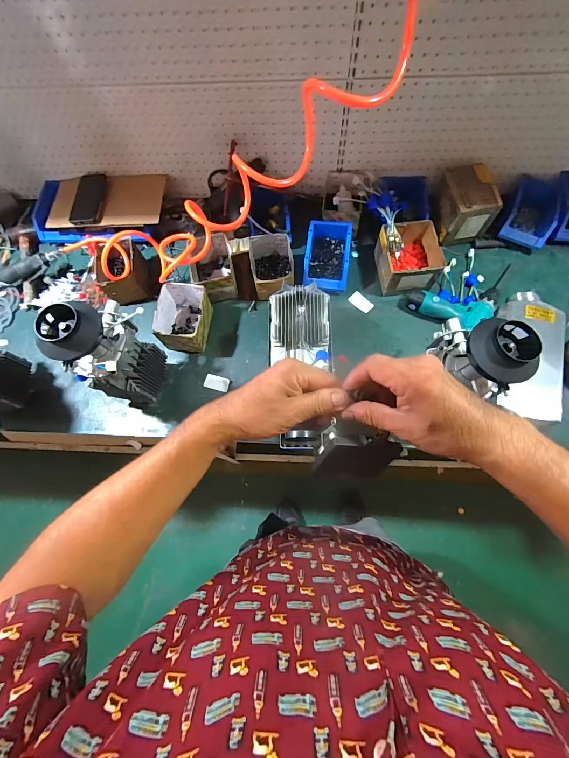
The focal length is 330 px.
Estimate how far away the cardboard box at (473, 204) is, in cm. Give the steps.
Opposite edges: (469, 164), (469, 241)
Physical size ≈ 21.1 cm
Apparent size = 241 - 164 = 77 px
Distance = focal length · physical size / apparent size = 330 · 21.1 / 77 = 90.4 cm
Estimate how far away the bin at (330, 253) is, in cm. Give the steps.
Opposite edges: (332, 221), (323, 291)
Physical size ≈ 19.1 cm
Apparent size = √((332 - 323)² + (291 - 221)²) = 71 px
Distance = focal length · physical size / apparent size = 330 · 19.1 / 71 = 88.8 cm
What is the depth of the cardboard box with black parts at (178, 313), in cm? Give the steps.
Opposite edges: (182, 283), (182, 352)
Physical size ≈ 17.9 cm
Apparent size = 352 - 283 = 69 px
Distance = focal length · physical size / apparent size = 330 · 17.9 / 69 = 85.6 cm
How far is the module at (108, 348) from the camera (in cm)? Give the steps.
Opposite edges: (42, 308), (162, 389)
Physical size ≈ 30.2 cm
Apparent size = √((162 - 42)² + (389 - 308)²) = 145 px
Distance = focal length · physical size / apparent size = 330 · 30.2 / 145 = 68.7 cm
